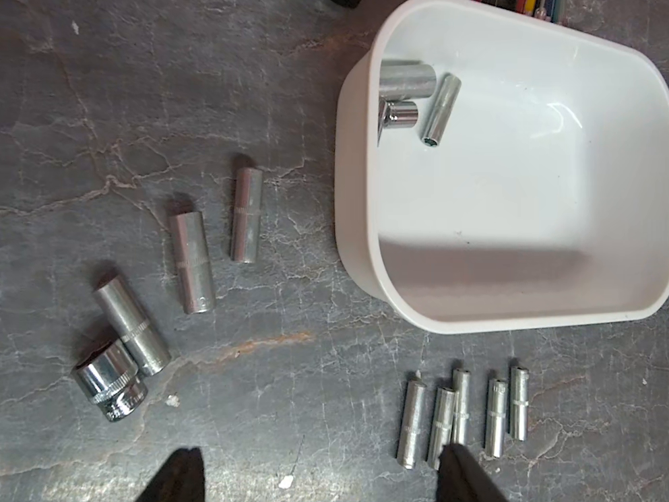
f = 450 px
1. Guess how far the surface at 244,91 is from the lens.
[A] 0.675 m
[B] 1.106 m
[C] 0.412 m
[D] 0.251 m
D
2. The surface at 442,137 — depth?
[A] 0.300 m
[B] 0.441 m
A
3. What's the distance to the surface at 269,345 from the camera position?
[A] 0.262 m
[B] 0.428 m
A
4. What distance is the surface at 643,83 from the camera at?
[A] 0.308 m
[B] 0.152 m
A
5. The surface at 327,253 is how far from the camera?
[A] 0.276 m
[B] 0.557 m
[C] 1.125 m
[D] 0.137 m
A
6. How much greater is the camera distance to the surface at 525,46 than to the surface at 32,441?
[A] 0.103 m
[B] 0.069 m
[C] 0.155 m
B
